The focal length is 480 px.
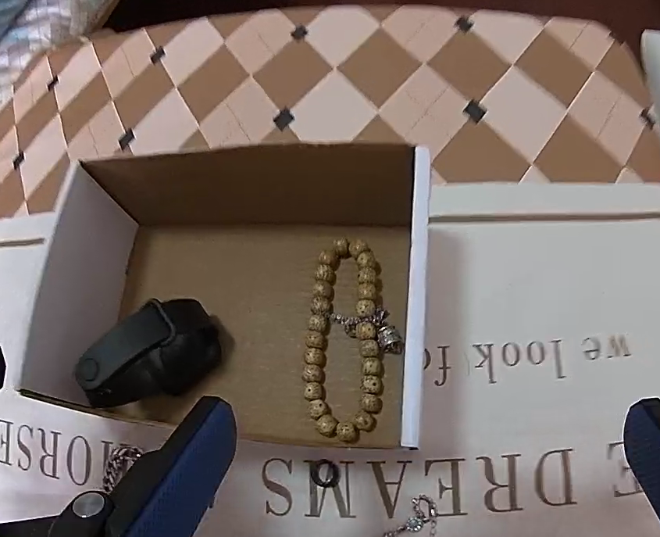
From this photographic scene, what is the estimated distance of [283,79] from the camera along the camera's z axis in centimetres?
31.2

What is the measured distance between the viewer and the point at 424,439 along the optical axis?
0.697ft

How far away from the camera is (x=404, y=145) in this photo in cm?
19.1

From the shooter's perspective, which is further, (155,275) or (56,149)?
(56,149)

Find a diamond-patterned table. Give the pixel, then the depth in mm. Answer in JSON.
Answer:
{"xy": [355, 79], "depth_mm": 301}

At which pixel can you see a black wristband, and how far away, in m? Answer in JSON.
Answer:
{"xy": [148, 352], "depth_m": 0.202}

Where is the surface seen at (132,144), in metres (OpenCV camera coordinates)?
(-0.144, -0.086, 0.316)

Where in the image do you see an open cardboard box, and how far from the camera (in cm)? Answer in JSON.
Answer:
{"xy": [98, 235], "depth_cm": 24.3}

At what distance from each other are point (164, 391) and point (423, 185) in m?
0.155

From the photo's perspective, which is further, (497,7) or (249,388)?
(497,7)

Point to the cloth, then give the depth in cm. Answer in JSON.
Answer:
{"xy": [551, 282], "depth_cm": 22.9}

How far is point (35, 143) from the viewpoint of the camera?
343 mm

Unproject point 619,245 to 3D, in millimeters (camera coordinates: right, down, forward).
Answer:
(157, -13, 229)

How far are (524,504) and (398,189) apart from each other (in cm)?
16.0

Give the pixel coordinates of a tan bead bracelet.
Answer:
(347, 341)

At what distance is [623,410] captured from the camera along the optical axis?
19.7 centimetres

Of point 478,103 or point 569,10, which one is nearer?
point 478,103

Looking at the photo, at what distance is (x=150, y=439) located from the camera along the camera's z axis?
0.236 metres

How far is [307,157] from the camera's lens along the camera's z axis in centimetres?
20.7

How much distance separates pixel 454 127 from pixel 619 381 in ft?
0.569

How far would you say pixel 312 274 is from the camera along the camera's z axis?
0.252m

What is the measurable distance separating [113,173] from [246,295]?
0.096 m

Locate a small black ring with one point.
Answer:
[324, 474]
